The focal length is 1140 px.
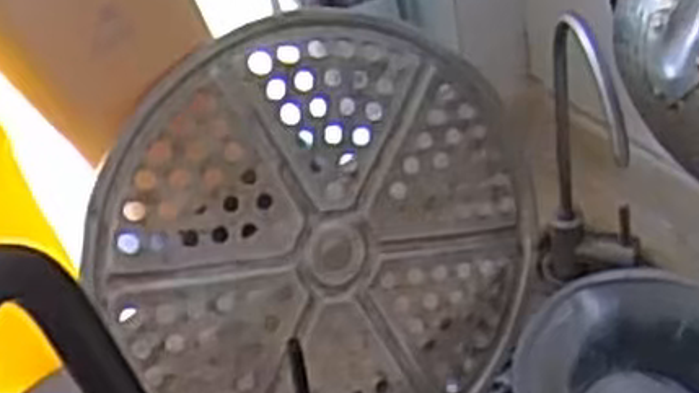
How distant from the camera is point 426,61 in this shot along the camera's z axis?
0.712m

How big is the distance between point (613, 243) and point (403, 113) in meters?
0.186

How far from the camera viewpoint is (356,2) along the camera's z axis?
745mm

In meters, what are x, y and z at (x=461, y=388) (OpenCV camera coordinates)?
(0.074, 0.126, 0.749)

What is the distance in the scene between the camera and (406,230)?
721mm

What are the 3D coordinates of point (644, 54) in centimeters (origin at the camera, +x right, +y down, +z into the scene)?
(15.7, -7.6, 59.7)

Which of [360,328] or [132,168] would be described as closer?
[132,168]

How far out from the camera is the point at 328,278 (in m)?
0.703

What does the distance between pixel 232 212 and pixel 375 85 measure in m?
0.114

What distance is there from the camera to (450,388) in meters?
0.747

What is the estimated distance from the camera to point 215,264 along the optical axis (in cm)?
67.0

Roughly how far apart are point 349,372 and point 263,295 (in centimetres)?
7.6

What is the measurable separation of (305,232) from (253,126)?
0.232 feet

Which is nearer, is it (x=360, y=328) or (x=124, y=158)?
(x=124, y=158)

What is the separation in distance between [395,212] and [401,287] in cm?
4.8

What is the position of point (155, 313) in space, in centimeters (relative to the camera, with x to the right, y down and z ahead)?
(-10.4, 6.4, 65.5)

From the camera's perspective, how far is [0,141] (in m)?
0.592

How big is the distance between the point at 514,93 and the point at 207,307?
0.976 ft

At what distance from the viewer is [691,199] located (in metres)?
0.779

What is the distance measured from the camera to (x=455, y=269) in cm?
74.0
